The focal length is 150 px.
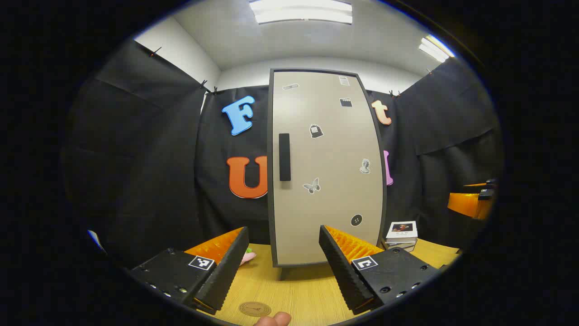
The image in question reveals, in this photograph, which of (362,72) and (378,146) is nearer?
(378,146)

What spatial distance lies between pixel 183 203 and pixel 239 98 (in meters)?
0.933

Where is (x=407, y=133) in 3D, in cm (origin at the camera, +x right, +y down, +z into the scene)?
(99.0, -28.9, 87.2)

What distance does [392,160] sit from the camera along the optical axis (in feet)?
2.921

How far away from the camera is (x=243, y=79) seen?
1404mm

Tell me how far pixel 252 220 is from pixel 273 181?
537mm

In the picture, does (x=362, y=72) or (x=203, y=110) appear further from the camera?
(x=362, y=72)

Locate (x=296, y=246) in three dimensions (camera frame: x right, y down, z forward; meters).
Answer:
(0.024, 0.289, 0.378)

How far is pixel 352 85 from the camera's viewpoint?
467 mm

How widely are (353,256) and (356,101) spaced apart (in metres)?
0.549

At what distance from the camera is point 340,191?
0.404m

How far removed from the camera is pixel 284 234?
15.05 inches

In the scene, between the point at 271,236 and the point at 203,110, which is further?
the point at 203,110

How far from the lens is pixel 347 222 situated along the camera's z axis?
0.391 meters

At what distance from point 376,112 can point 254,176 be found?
1094mm

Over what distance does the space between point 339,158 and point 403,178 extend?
0.853 m

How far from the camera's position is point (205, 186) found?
0.825 meters

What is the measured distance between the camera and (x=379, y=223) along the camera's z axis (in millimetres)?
387

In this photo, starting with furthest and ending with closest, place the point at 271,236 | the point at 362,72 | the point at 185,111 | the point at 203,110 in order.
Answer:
the point at 362,72, the point at 203,110, the point at 185,111, the point at 271,236

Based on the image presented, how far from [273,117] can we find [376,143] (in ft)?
1.172

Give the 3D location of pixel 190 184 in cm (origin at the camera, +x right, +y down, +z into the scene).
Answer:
(-62.5, 14.4, 76.4)

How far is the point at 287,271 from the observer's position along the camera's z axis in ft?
1.475

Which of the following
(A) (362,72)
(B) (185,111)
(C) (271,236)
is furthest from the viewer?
(A) (362,72)
